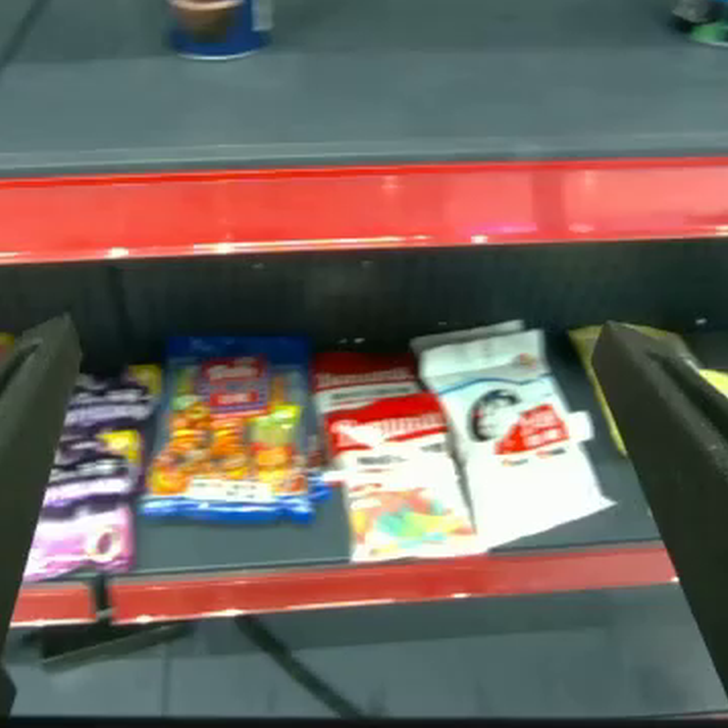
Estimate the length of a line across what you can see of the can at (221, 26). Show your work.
Physical span: about 6.1 cm
Endpoints: (172, 26), (270, 26)
Apparent span = 270 - 172 = 98 px
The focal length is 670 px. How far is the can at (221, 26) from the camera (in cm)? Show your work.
Depth = focal length * physical span / apparent span = 670 * 6.1 / 98 = 41.7 cm
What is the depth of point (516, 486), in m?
0.654
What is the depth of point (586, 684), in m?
0.945
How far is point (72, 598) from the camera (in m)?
0.611
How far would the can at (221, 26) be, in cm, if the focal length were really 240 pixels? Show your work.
Depth = focal length * physical span / apparent span = 240 * 6.1 / 98 = 14.9 cm
